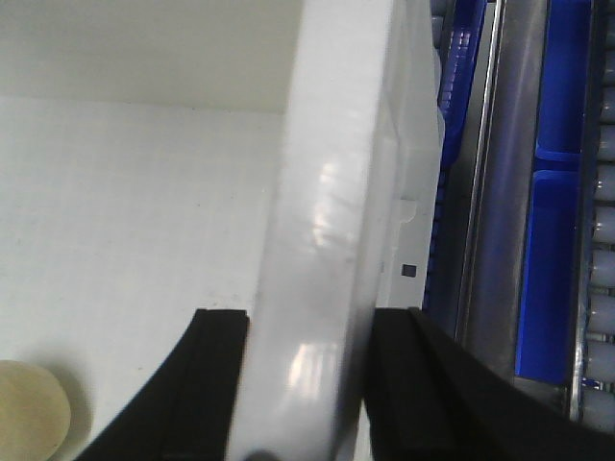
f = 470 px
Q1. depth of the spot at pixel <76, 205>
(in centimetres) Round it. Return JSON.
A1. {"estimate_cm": 36}

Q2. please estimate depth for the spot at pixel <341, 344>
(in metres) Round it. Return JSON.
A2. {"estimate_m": 0.08}

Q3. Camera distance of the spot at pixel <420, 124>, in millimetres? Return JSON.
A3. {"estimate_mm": 240}

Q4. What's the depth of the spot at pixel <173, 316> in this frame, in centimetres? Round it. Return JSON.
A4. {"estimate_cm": 33}

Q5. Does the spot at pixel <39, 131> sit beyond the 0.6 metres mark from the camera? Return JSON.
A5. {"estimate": false}

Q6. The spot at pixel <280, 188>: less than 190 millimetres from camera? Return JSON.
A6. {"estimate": true}

